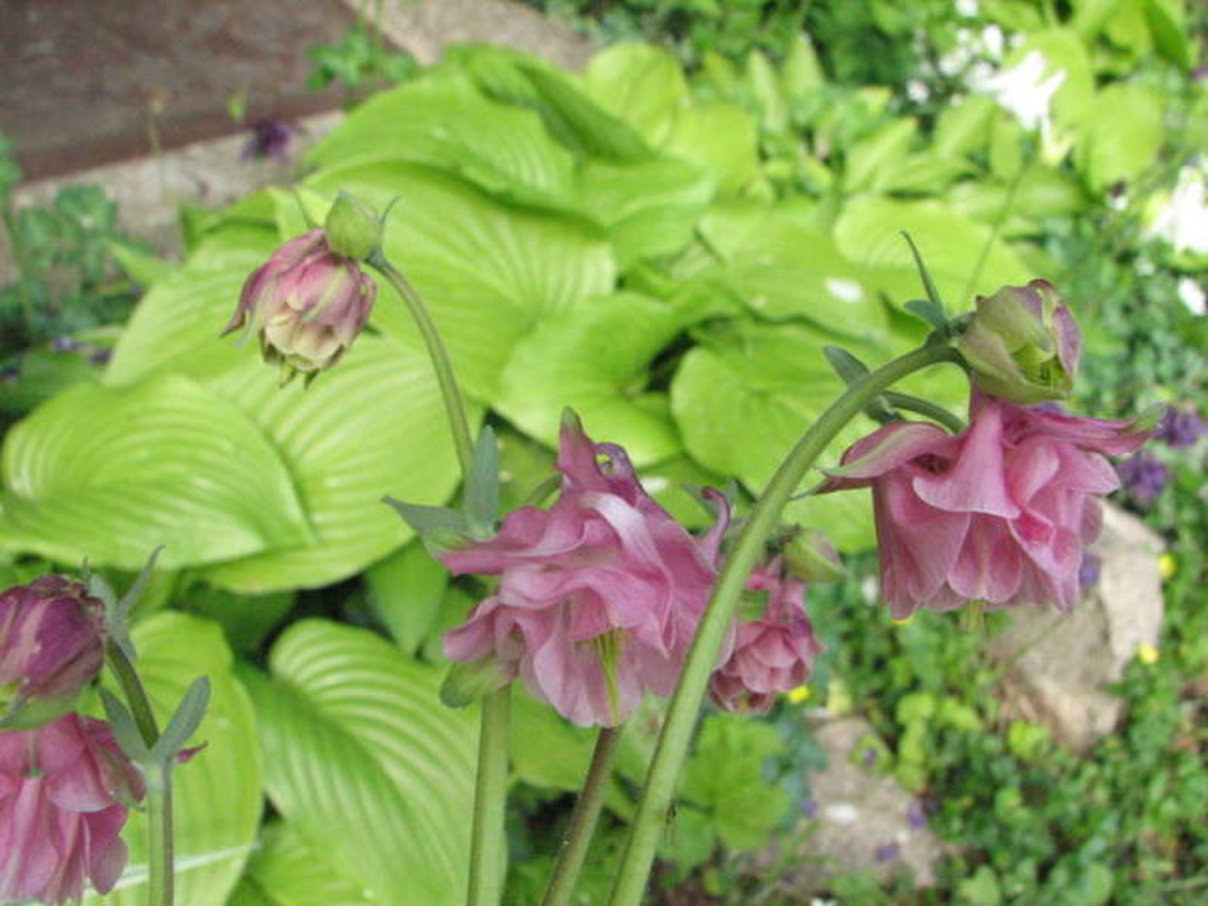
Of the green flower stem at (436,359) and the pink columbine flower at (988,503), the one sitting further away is the green flower stem.
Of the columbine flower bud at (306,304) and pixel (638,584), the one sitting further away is the columbine flower bud at (306,304).
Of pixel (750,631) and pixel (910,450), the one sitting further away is pixel (750,631).
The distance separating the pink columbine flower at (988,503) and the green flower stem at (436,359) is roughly 0.13 m.
